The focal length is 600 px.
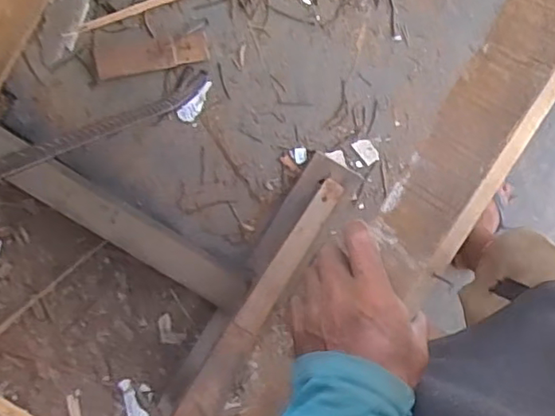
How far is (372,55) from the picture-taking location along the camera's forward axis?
1.175m

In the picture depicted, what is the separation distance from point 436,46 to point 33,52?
0.807 metres

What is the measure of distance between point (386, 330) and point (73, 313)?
105.4 centimetres

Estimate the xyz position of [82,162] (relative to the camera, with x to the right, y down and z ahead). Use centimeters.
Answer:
(-38.8, -9.3, 127.2)

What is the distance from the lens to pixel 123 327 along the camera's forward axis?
4.362 ft

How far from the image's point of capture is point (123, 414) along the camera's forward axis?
1339 millimetres

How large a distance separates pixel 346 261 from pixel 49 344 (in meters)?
1.054

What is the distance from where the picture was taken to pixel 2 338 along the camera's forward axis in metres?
1.343

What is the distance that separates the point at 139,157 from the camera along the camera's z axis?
123.6 cm

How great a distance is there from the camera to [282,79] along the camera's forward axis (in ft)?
3.935

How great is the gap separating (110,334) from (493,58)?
1109mm

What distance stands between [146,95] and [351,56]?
414mm

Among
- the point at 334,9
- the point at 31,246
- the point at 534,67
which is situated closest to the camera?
the point at 534,67

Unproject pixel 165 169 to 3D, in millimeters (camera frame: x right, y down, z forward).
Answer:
(-219, -79, 1236)

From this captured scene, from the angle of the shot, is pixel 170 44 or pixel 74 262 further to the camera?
pixel 74 262

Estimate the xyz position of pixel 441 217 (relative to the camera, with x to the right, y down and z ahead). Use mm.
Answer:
(122, 7, 428)

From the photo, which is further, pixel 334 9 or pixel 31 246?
pixel 31 246

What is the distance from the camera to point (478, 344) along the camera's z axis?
0.515 meters

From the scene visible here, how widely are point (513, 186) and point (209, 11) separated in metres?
0.704

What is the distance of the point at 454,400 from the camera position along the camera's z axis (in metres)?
0.432

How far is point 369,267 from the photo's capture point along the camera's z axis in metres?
0.430

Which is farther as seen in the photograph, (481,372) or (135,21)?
(135,21)

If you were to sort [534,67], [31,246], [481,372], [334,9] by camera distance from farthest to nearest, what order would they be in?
[31,246] > [334,9] > [481,372] > [534,67]
